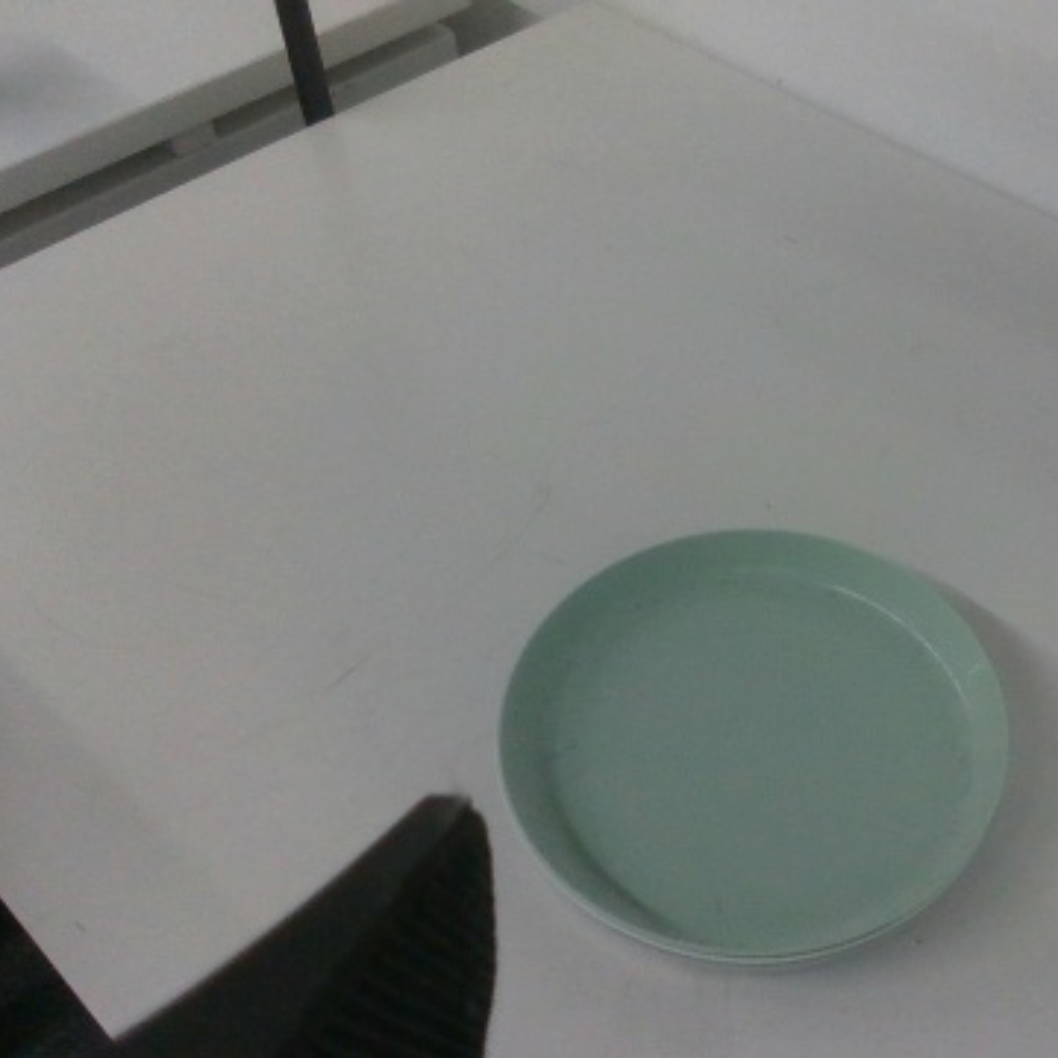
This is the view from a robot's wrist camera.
Would you mind estimating how wide the green bowl near <756, 715> is, in centimetres? Return JSON.
=> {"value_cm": 18.4}
From where this photo was taken, how far away is the green bowl near <756, 715>, in centimetres? Return JSON.
=> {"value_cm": 50.6}
Tell me the distance between the camera and the dark pole near <312, 57>. (in centimetres) Return JSON.
=> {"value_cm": 81.0}
